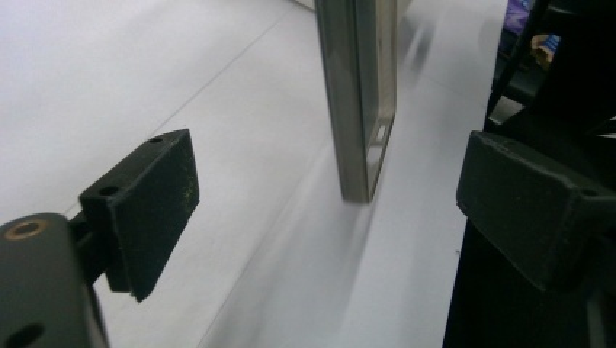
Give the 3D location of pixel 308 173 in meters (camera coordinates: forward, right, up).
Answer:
(0.202, 0.000, 0.001)

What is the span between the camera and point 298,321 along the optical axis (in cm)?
15.5

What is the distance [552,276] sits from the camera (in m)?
0.063

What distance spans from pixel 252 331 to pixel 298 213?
0.067 m

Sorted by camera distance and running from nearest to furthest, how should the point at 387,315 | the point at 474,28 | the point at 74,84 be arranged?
the point at 387,315 → the point at 74,84 → the point at 474,28

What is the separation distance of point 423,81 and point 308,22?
0.118m

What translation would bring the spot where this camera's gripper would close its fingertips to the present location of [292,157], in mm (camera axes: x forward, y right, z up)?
(98, -15, 6)

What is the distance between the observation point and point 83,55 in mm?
214

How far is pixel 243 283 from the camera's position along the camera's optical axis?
0.159 m

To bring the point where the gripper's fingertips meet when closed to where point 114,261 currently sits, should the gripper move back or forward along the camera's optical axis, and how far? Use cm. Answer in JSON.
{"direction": "back", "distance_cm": 4.0}

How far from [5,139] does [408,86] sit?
0.278 metres

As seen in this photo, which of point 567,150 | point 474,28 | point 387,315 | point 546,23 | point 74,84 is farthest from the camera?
point 474,28

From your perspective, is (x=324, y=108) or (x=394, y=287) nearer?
(x=394, y=287)

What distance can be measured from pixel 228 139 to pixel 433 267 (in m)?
0.148

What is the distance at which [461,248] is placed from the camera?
197 millimetres

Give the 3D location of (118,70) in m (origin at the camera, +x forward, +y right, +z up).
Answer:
(0.214, -0.130, 0.071)

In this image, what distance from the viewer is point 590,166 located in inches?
9.38

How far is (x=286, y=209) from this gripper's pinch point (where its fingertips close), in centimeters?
8.4

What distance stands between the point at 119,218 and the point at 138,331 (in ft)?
0.334

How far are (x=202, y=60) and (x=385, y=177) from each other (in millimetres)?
160

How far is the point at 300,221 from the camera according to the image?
18.3cm

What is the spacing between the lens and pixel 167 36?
0.791ft

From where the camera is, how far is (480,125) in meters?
0.263

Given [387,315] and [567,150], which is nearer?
[387,315]

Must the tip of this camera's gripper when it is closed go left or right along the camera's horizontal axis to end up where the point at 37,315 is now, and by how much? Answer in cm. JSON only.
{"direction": "left", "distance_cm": 4.3}

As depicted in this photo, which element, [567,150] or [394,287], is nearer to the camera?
[394,287]

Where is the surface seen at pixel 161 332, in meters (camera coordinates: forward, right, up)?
(0.140, -0.066, -0.071)
